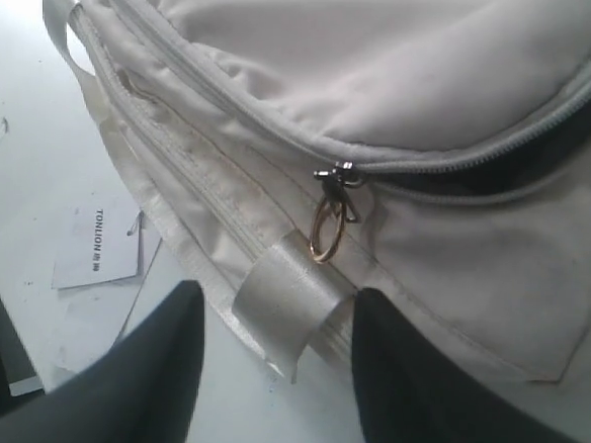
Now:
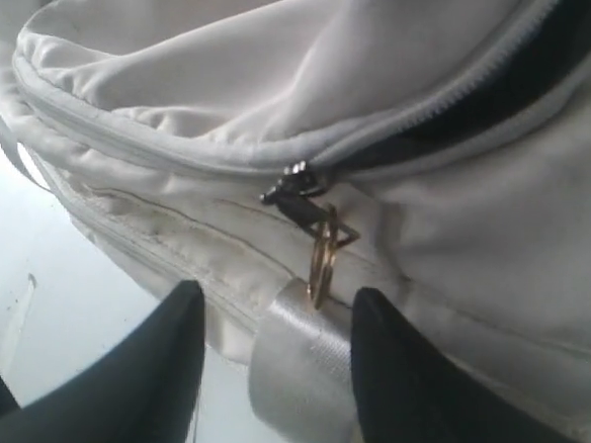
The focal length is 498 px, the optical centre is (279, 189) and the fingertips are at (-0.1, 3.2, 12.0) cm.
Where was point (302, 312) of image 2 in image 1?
[297, 254]
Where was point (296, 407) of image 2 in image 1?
[272, 312]
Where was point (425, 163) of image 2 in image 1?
[425, 198]
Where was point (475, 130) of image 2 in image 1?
[463, 192]
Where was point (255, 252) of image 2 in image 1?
[269, 198]
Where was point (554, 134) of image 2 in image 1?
[503, 214]
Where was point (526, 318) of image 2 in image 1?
[438, 307]
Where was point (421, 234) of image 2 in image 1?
[399, 236]
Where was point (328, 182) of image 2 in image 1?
[362, 182]
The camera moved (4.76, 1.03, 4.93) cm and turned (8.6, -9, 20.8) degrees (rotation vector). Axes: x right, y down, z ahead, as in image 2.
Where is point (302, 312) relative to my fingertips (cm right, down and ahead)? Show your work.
Same point in image 1: (297, 254)
Lens distortion: small
Without the rotation = (297, 254) rotated by (-8.6, 9, -20.8) degrees = (414, 307)
Shift in x = 414 − 302 = 112 px
Pixels from centre = 414 − 279 = 135 px
Depth = (focal length × move right − pixels from centre × move ahead) / shift = (498 × 4.76 − 135 × 4.93) / 112 = (2370.48 − 665.55) / 112 = 1704.93 / 112 = 15.2 cm
Right of the camera = (x − centre x) × depth / focal length = (302 − 279) × 15.2 / 498 = 0.7 cm
Down from the camera = (y − centre y) × depth / focal length = (312 − 189) × 15.2 / 498 = 3.8 cm
From the fingertips = (right, down, depth) − fingertips = (0.7, 3.8, 15.2) − (-0.1, 3.2, 12.0) = (0.8, 0.6, 3.2) cm
Between the fingers? no
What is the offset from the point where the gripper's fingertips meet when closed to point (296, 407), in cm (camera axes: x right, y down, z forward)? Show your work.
Same point in image 1: (272, 312)
Lens distortion: small
Without the rotation = (272, 312) rotated by (-8.6, 9, -20.8) degrees = (412, 376)
Shift in x = 412 − 296 = 116 px
Pixels from centre = 412 − 279 = 133 px
Depth = (focal length × move right − pixels from centre × move ahead) / shift = (498 × 4.76 − 133 × 4.93) / 116 = (2370.48 − 655.69) / 116 = 1714.79 / 116 = 14.8 cm
Right of the camera = (x − centre x) × depth / focal length = (296 − 279) × 14.8 / 498 = 0.5 cm
Down from the camera = (y − centre y) × depth / focal length = (407 − 189) × 14.8 / 498 = 6.5 cm
From the fingertips = (right, down, depth) − fingertips = (0.5, 6.5, 14.8) − (-0.1, 3.2, 12.0) = (0.6, 3.3, 2.8) cm
Between the fingers? no
